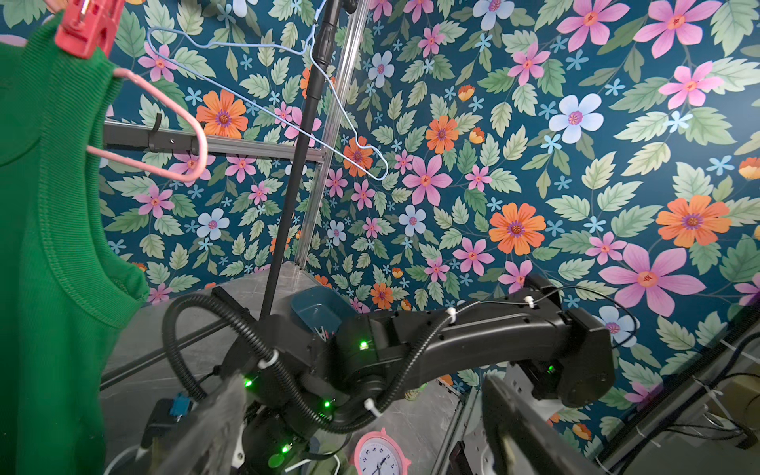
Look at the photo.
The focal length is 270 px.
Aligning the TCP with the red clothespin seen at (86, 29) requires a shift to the left.
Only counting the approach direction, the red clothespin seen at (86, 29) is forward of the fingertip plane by 11 cm.
